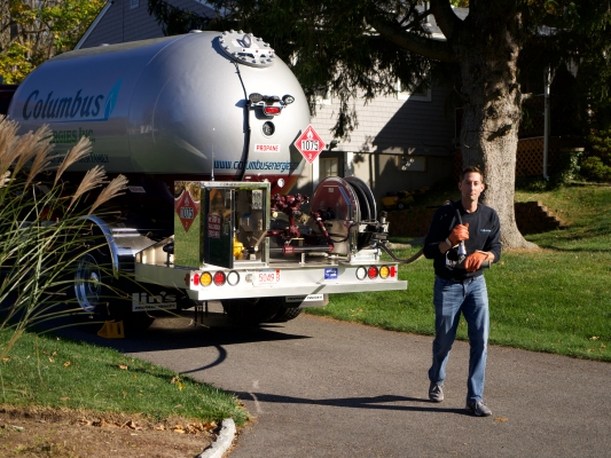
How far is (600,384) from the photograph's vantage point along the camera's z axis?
8.49 metres

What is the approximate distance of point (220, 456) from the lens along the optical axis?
6.04 meters

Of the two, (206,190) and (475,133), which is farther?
(475,133)

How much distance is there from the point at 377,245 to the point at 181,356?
2.50 metres

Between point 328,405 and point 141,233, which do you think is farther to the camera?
point 141,233

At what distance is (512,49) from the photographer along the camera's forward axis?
17045 millimetres

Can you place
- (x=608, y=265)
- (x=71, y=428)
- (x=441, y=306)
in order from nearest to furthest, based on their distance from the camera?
(x=71, y=428) → (x=441, y=306) → (x=608, y=265)

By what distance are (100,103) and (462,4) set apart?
28.0m

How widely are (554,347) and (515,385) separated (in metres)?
1.88

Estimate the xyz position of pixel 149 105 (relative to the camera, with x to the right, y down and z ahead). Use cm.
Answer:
(-174, -138, 1031)

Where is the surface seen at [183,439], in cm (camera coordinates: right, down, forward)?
(-83, 144, 630)

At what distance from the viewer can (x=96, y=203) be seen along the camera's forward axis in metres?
5.21

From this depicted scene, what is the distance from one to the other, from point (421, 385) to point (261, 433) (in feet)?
7.09

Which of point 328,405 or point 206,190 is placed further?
point 206,190

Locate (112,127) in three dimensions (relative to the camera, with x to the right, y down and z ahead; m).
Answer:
(-2.25, -1.19, 10.80)

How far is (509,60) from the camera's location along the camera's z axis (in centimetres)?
1708

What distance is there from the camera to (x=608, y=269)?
14.7 m

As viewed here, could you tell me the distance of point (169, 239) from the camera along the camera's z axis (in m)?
10.4

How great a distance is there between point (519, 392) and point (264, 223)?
121 inches

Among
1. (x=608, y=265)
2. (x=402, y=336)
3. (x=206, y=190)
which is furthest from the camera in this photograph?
(x=608, y=265)

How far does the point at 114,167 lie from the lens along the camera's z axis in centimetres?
1105

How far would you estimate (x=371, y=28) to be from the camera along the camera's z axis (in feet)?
63.4

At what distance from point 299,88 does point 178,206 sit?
2374mm
